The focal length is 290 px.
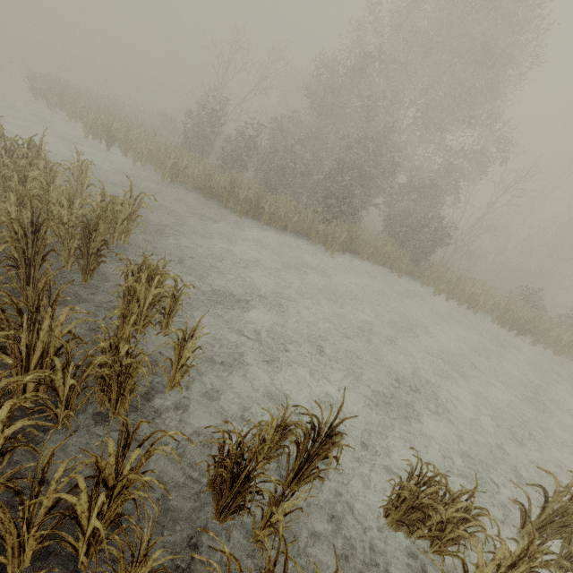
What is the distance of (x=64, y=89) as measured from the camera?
22.7 metres

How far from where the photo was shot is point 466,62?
16.3 metres

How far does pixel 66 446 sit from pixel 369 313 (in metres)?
10.1

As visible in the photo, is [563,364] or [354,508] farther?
[563,364]

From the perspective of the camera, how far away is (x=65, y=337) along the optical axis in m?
4.91

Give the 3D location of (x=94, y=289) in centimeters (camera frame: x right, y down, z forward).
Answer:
(-419, 7, 625)

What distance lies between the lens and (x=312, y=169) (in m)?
22.2

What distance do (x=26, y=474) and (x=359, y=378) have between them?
641 centimetres

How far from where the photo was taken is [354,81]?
18.0m

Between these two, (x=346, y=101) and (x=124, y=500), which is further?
(x=346, y=101)

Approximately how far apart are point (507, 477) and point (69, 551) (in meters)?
8.06

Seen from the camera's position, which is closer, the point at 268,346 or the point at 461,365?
the point at 268,346

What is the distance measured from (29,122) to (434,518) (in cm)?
2461

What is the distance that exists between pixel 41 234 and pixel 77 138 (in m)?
17.7

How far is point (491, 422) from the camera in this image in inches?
320

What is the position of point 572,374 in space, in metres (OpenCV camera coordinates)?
(15.20, 4.69, 15.23)

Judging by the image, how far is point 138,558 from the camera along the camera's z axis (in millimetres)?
2508

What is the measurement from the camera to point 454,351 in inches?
462

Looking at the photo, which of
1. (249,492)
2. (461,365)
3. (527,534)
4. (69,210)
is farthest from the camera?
(461,365)

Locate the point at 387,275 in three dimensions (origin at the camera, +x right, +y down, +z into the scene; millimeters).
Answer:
(6411, -712, 18234)

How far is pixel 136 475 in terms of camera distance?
2.30 metres

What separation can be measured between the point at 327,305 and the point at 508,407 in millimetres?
6683

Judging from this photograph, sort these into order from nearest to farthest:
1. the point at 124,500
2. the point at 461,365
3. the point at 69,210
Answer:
the point at 124,500 < the point at 69,210 < the point at 461,365
